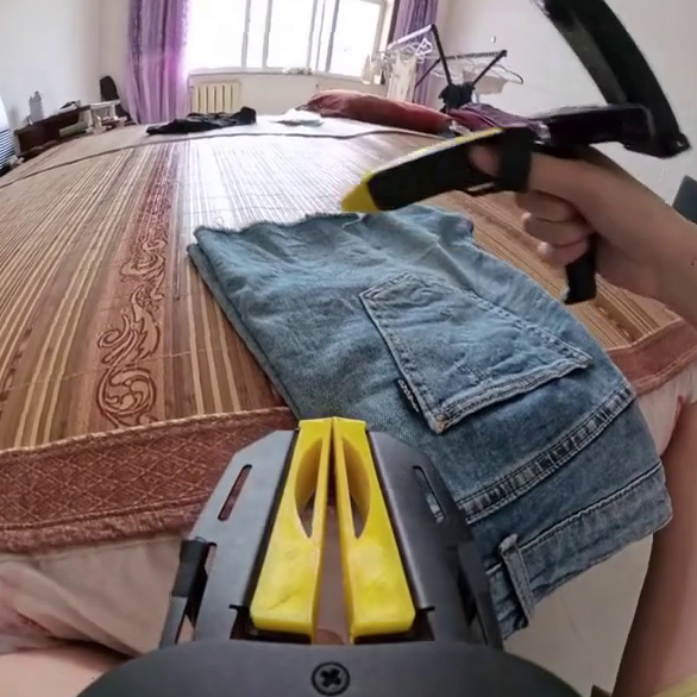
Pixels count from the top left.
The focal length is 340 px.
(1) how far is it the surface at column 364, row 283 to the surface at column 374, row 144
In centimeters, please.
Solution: around 134.2cm
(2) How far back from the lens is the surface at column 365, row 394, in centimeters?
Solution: around 30.8cm
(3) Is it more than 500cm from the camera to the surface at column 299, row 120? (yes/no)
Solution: no
